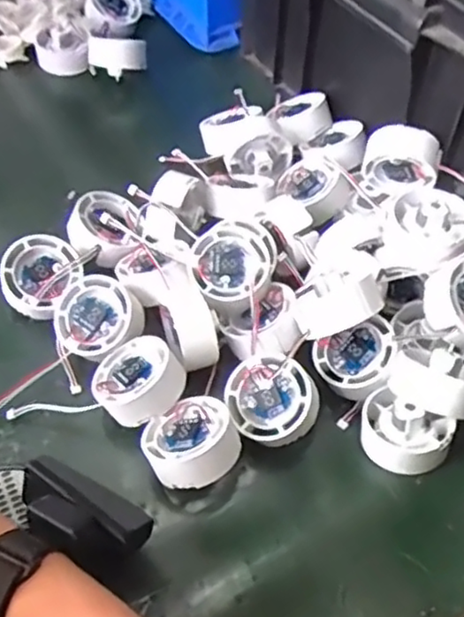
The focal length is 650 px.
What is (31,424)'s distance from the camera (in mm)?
412

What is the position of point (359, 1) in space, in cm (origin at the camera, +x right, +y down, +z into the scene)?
(9.1, -21.9, 48.0)

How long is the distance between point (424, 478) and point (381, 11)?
1.036 ft

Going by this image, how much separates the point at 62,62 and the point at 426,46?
0.36 metres

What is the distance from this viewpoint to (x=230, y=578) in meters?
0.36

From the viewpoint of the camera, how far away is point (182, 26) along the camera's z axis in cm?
67.8

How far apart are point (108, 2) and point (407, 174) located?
15.15 inches

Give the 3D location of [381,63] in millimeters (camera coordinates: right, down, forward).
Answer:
(120, -197, 538)

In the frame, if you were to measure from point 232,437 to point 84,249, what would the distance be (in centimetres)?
19.2

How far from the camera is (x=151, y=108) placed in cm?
68.3

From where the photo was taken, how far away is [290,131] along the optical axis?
0.55 metres

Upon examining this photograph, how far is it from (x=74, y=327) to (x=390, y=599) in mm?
257

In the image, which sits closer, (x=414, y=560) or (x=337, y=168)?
(x=414, y=560)

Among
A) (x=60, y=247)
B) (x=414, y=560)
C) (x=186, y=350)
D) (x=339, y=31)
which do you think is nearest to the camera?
(x=414, y=560)

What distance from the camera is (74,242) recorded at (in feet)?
1.57

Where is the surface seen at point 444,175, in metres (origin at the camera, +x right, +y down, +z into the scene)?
(0.157, -0.098, 0.486)

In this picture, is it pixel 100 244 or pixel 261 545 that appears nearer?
pixel 261 545

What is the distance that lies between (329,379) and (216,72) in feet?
1.29

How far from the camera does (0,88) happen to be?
673 millimetres

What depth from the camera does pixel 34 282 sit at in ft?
1.48

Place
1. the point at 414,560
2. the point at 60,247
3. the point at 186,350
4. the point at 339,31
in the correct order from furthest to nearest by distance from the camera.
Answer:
the point at 339,31 → the point at 60,247 → the point at 186,350 → the point at 414,560

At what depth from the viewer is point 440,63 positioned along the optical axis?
18.02 inches
